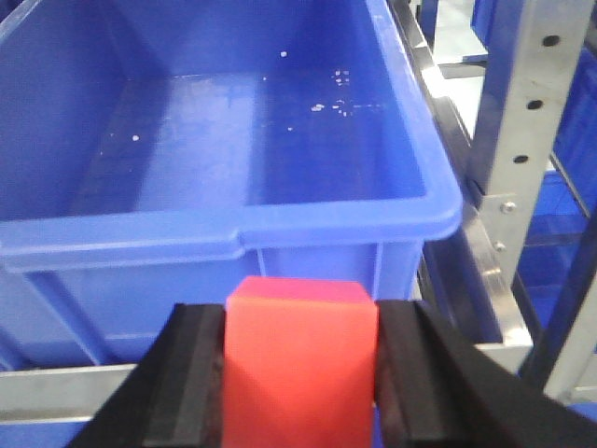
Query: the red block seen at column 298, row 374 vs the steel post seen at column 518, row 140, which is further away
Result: The steel post
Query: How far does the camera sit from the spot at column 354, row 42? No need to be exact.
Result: ~0.54 m
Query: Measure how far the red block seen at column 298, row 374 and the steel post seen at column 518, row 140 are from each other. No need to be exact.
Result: ~0.35 m
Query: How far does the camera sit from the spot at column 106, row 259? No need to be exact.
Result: ~0.24 m
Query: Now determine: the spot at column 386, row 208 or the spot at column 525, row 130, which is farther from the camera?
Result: The spot at column 525, row 130
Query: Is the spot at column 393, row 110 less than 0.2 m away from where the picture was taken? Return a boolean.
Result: False
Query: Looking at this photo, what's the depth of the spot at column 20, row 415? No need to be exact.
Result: ~0.41 m
